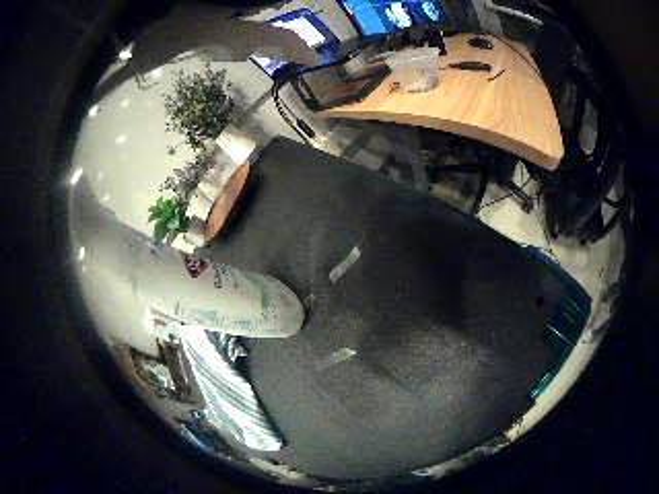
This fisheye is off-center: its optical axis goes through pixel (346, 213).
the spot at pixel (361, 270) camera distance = 5.6 in
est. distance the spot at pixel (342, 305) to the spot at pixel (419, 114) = 11.7 in
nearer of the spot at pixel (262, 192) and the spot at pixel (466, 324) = The spot at pixel (466, 324)
